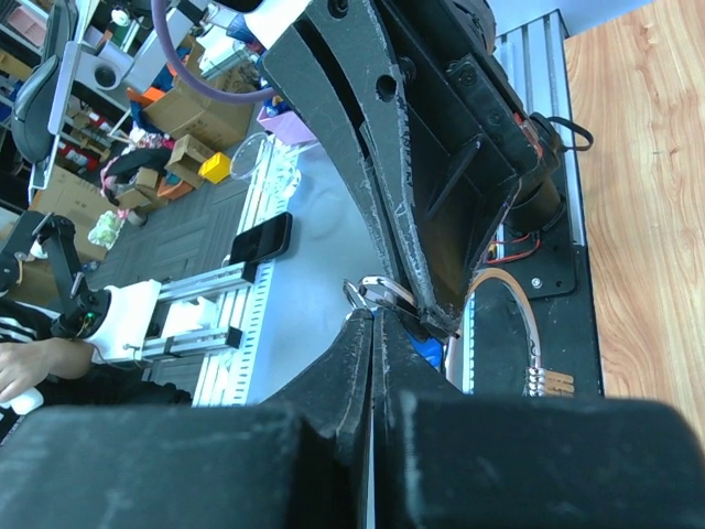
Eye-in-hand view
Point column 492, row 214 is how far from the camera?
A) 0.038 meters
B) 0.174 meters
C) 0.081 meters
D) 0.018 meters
B
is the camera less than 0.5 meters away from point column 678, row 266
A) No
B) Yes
B
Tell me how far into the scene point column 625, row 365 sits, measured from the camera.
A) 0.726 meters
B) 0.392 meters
B
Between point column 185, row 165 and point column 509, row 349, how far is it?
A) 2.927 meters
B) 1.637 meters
A
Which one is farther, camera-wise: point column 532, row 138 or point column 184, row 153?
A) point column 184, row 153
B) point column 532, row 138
A
